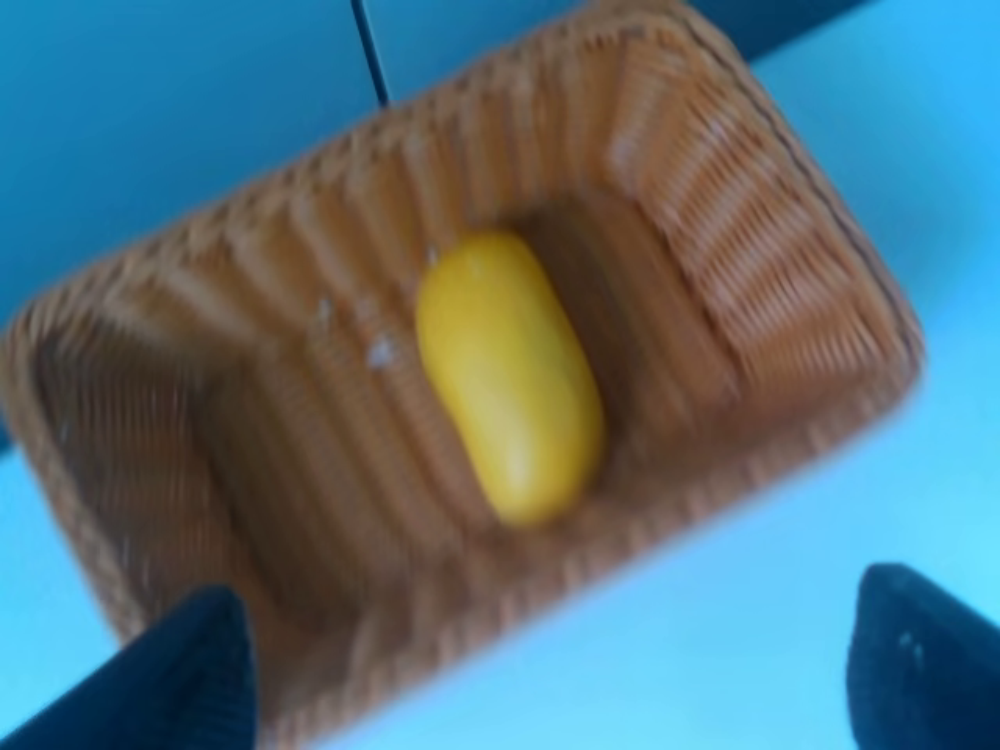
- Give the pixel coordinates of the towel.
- I don't see any towel in this image.
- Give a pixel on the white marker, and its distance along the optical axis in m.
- I can't spot any white marker.
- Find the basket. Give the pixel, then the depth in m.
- <750, 266>, 0.39 metres
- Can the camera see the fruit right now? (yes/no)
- yes
